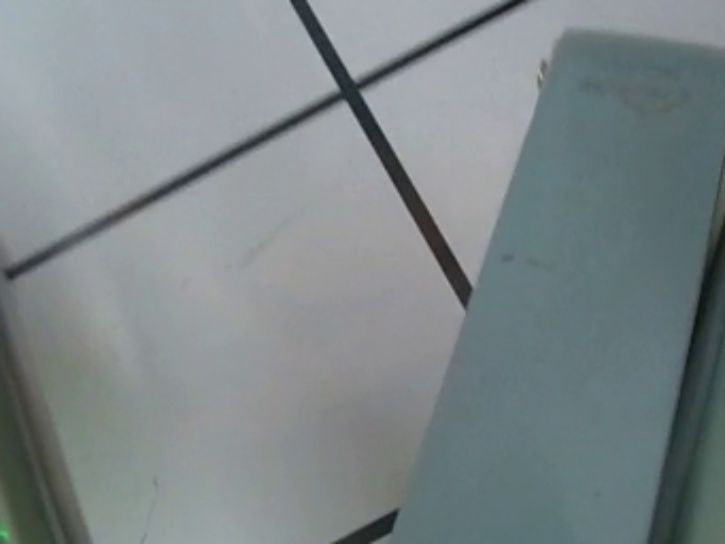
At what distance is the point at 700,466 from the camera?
117mm

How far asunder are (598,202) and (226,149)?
114 mm

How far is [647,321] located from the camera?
117 mm

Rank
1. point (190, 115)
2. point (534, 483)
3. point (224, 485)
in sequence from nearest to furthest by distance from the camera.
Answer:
point (534, 483) → point (224, 485) → point (190, 115)

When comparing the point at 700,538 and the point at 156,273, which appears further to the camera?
the point at 156,273

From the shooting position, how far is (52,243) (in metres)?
0.217

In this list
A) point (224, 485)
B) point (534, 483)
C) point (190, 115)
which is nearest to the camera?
point (534, 483)

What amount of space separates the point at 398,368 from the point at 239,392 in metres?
0.036

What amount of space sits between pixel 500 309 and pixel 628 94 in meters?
0.043

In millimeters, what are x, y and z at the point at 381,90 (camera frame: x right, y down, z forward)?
(5, -44, 211)

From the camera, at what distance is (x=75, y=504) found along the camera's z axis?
187 mm

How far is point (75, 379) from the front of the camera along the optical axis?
0.200 metres

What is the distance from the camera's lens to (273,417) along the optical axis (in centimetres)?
18.4

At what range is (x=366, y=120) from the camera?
0.209 metres

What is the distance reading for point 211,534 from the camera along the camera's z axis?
0.177m

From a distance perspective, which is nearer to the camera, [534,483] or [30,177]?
[534,483]

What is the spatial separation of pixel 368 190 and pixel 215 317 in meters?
0.047

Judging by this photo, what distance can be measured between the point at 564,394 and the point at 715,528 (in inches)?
1.16

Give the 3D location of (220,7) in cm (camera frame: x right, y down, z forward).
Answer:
(-3.8, -7.0, 23.4)

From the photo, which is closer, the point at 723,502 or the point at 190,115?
the point at 723,502

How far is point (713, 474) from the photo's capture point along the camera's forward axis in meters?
0.116

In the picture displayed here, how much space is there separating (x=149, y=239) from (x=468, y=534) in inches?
5.09

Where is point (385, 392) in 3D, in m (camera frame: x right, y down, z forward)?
(0.005, 0.026, 0.180)
